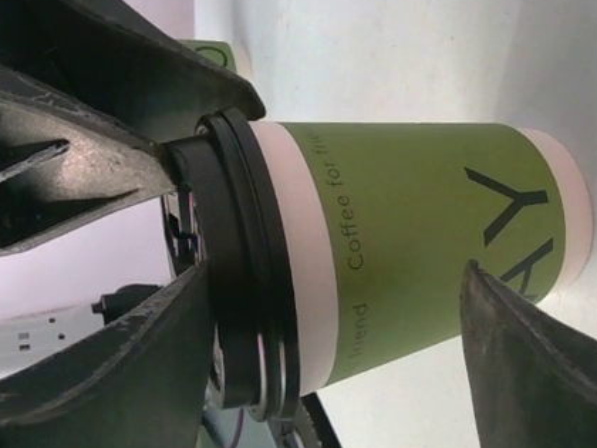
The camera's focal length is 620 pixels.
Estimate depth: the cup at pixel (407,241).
15.5 centimeters
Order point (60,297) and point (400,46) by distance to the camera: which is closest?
point (400,46)
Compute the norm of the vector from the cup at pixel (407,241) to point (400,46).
15.6 centimeters
